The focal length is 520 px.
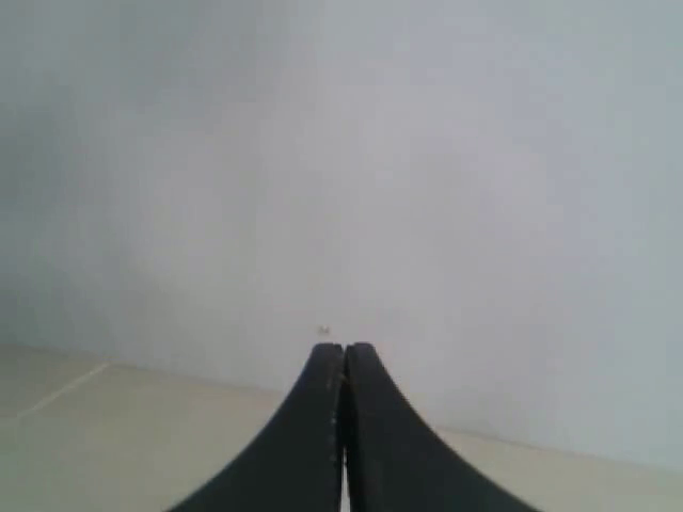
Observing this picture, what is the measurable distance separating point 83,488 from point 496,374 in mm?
531

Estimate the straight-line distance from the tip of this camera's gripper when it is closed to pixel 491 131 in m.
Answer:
0.477

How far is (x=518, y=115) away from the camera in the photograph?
0.532 metres

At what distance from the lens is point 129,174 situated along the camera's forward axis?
771 mm

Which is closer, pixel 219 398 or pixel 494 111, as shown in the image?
pixel 494 111

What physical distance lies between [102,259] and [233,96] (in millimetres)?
382

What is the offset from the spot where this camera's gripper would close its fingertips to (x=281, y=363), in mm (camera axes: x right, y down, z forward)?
(-88, 157, 663)

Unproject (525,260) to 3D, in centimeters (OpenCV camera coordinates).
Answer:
(20.4, 2.8, 57.8)

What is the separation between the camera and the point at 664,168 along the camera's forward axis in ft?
1.615

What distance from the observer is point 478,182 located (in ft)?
1.873

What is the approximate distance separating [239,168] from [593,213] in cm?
42.5

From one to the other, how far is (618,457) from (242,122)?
1.960 ft

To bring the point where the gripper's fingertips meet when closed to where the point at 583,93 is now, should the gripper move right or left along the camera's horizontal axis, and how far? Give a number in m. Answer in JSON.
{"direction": "right", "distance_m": 0.228}

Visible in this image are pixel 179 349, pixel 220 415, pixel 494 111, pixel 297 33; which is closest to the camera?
pixel 494 111

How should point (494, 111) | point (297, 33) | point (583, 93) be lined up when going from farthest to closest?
point (297, 33) → point (494, 111) → point (583, 93)

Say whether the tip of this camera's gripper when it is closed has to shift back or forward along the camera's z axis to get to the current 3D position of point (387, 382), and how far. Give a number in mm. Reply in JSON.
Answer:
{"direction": "back", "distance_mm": 23}

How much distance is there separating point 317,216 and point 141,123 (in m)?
0.285

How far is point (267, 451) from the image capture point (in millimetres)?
75

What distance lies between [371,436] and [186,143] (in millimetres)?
687

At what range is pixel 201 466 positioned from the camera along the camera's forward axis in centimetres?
68.2

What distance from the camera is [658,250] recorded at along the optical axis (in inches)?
20.37

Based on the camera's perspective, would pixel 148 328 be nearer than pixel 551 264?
No

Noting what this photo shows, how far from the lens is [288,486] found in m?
0.065

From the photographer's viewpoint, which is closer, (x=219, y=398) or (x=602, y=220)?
(x=602, y=220)

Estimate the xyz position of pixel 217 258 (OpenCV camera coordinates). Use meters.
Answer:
(-0.177, 0.034, 0.762)

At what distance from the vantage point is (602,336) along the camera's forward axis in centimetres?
57.0

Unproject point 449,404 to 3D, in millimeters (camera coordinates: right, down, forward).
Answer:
(143, 220, 684)
